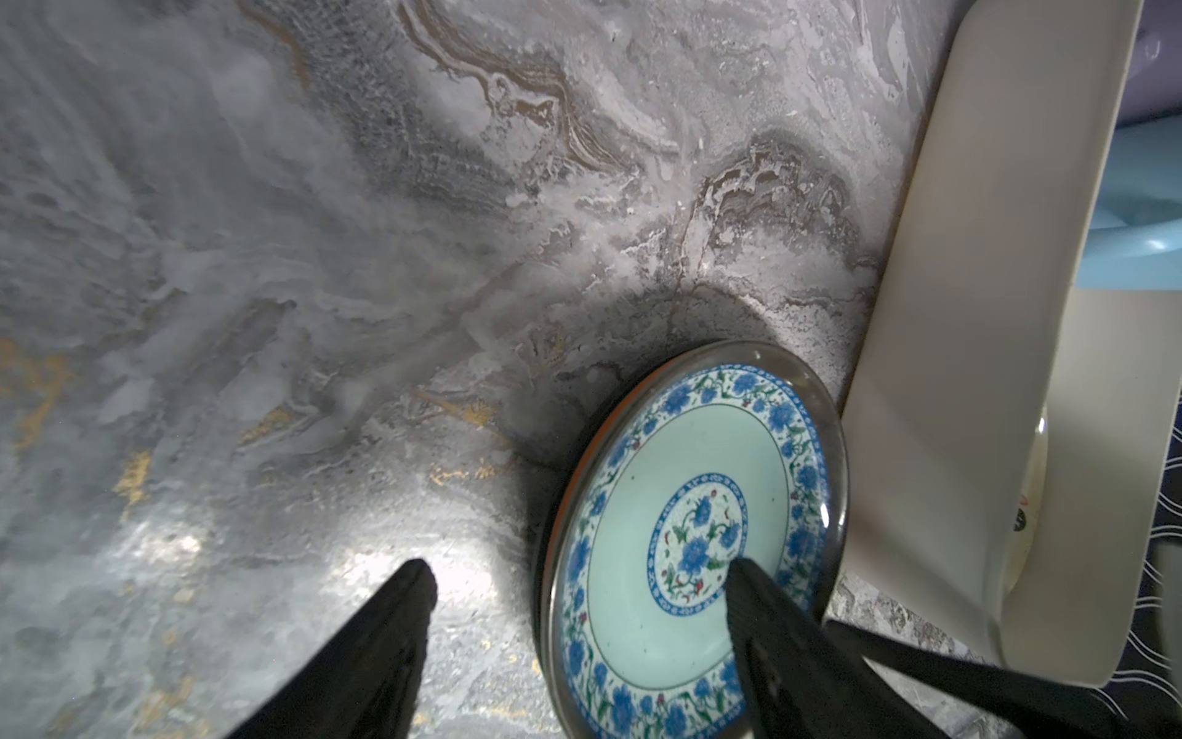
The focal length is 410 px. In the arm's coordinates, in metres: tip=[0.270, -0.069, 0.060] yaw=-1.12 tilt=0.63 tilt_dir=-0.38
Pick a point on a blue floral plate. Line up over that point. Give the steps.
Blue floral plate: pixel (708, 478)
Where the gripper would land: (503, 497)
Gap right in the picture: about 0.080 m
Gap up in the picture: about -0.003 m
Picture right, in the arm's axes = (cos(yaw), sin(yaw)) = (cos(-1.12), sin(-1.12)) = (0.436, -0.900)
Picture up, in the arm's axes = (-sin(yaw), cos(yaw)) = (0.900, 0.436)
Move = gap right * picture right + gap up * picture up = 0.080 * (0.436, -0.900) + (-0.003) * (0.900, 0.436) = (0.032, -0.073) m
New position = tip + move = (0.270, -0.069) + (0.032, -0.073) = (0.302, -0.142) m
Distance to move = sqrt(0.032^2 + (-0.073)^2) = 0.080 m
Lined up before the move (within 0.02 m)? 0.080 >= 0.02, so no
